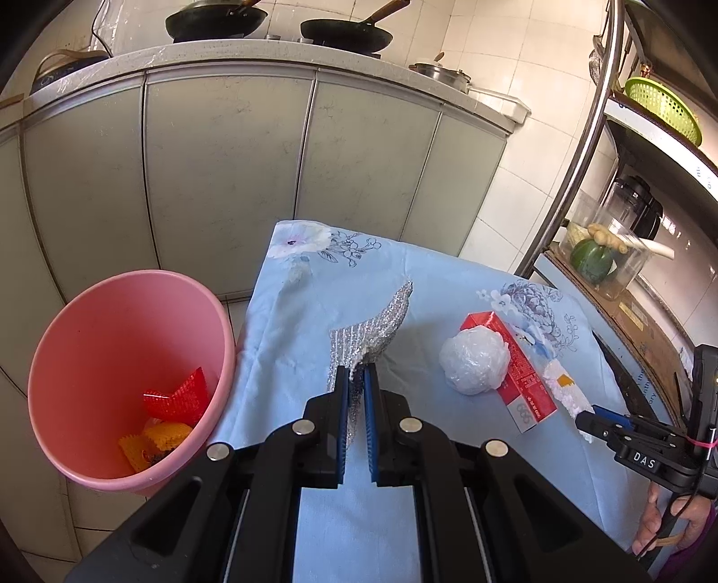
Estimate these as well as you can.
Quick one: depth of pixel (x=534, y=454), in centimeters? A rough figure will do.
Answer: 19 cm
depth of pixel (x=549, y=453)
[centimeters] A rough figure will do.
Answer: 19 cm
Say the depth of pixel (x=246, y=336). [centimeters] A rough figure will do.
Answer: 22 cm
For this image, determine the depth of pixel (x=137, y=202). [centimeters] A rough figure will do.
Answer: 47 cm
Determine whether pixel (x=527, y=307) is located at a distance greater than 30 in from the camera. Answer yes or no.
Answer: no
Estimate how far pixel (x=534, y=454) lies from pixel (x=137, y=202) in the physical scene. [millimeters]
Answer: 836 mm
